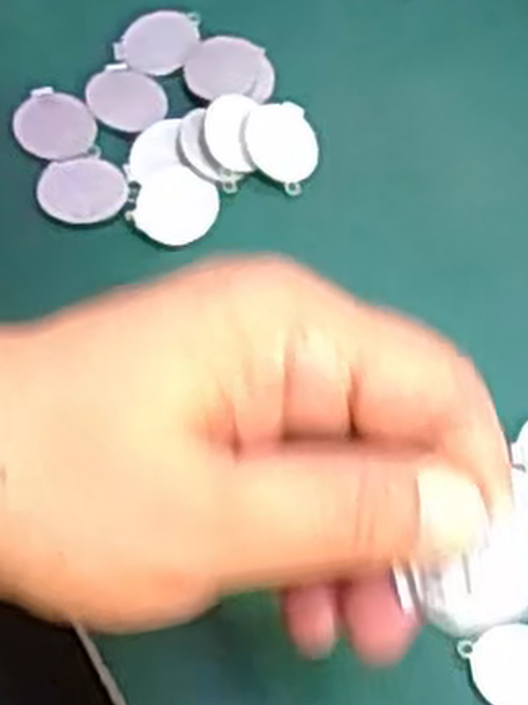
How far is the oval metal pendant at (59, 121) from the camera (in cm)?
36.0
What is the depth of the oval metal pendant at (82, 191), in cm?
35.0
